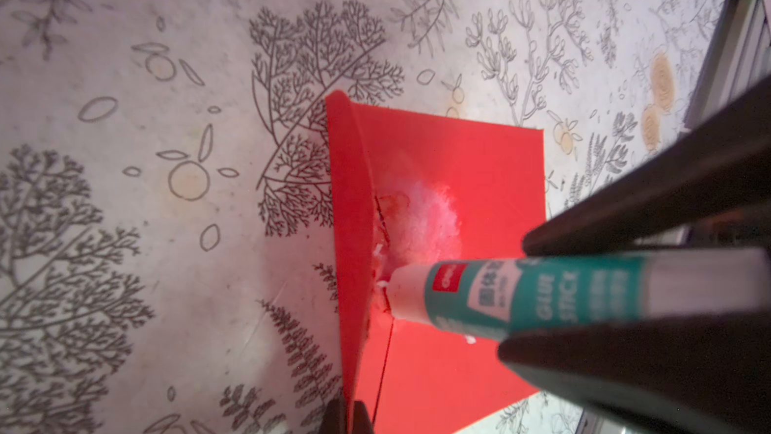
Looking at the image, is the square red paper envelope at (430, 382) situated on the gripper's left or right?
Horizontally, the square red paper envelope at (430, 382) is offset from the gripper to the right.
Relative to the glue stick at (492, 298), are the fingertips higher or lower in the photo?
The fingertips are lower in the photo.
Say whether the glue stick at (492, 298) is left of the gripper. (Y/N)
N.
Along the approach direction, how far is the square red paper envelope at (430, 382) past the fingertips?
The square red paper envelope at (430, 382) lies ahead of the gripper tips, along the gripper axis, by 1.6 centimeters.
